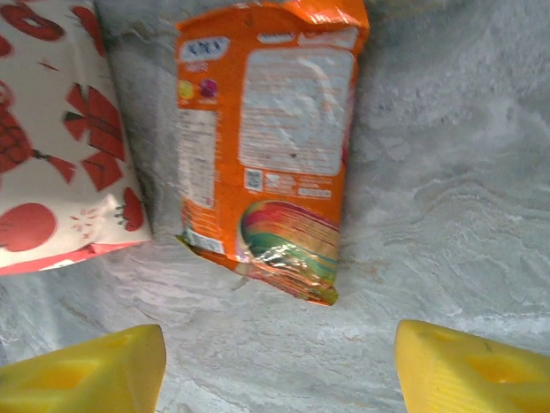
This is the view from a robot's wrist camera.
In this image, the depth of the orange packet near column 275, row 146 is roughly 0.184 m.
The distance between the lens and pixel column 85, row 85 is 0.243 m.
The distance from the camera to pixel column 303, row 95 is 0.174 m.
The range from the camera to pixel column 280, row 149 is 0.183 m.
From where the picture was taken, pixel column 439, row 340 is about 0.078 m away.
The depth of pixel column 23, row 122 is 0.198 m.
